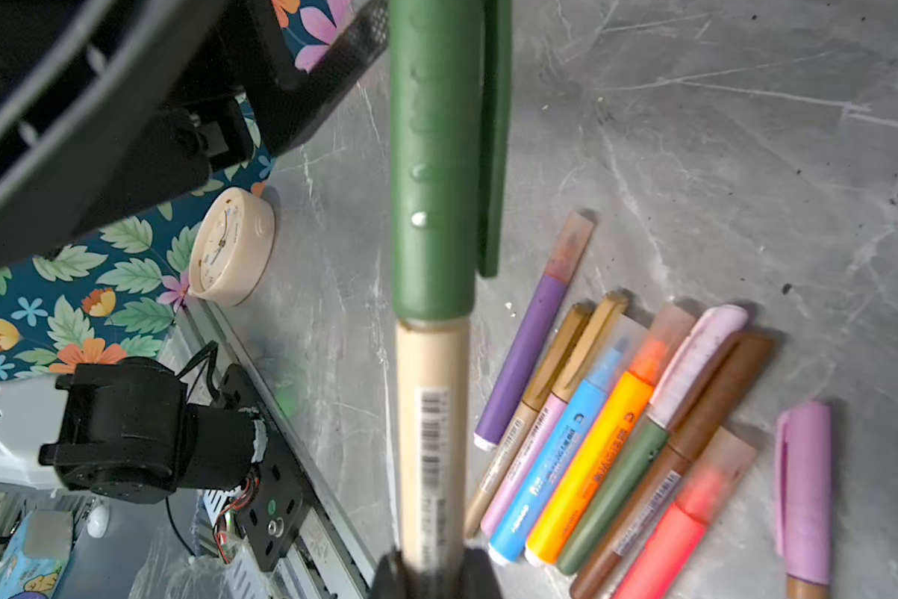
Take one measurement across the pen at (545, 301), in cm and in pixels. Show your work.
True size ≈ 13.4 cm
Endpoints: (482, 449), (583, 216)
Size in the image = √((583 - 482)² + (449 - 216)²) = 254 px
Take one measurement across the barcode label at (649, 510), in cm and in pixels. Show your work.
True size ≈ 4.3 cm
Endpoints: (618, 554), (677, 472)
Size in the image = √((677 - 618)² + (554 - 472)²) = 101 px
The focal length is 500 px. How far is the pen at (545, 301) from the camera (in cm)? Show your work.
Depth = focal length × true size / size in the image = 500 × 13.4 / 254 = 26.4 cm
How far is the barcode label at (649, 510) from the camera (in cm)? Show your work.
Depth = focal length × true size / size in the image = 500 × 4.3 / 101 = 21.3 cm
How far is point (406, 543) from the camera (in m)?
0.08
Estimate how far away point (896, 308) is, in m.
0.19
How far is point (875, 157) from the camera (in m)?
0.20
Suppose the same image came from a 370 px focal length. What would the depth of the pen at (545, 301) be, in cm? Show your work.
Depth = focal length × true size / size in the image = 370 × 13.4 / 254 = 19.5 cm
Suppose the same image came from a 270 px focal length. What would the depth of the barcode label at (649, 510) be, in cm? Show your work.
Depth = focal length × true size / size in the image = 270 × 4.3 / 101 = 11.5 cm
